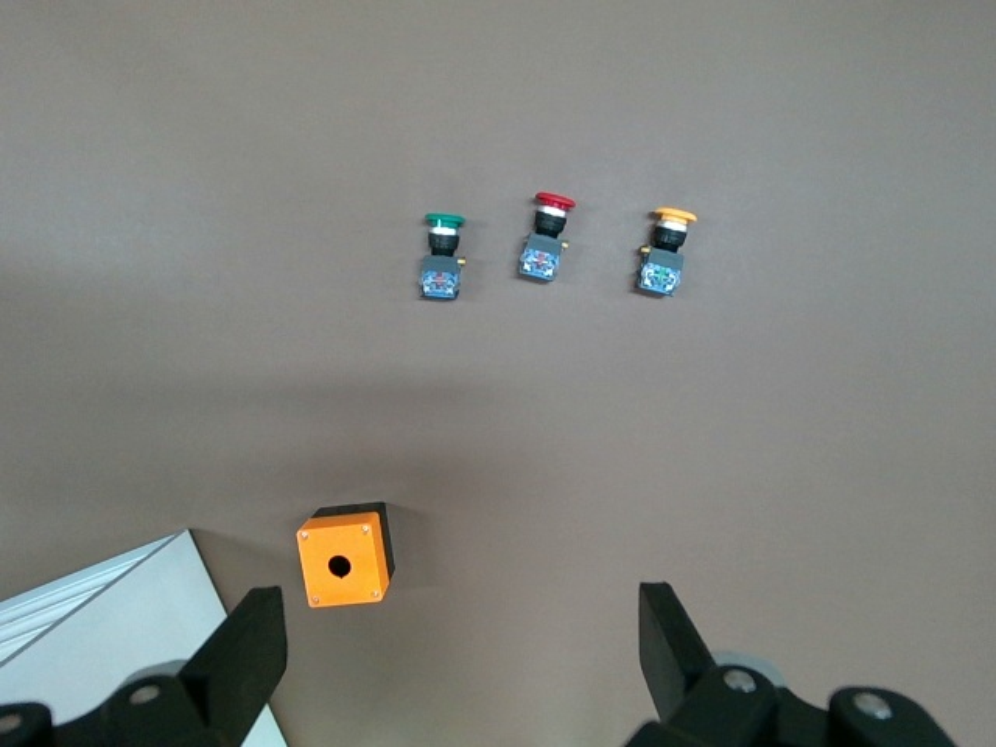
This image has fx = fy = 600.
[INFO] the orange box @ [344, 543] lateral offset from jaws: Left by 5.3 inches
[INFO] gripper advance to level with the orange box: 15.3 inches
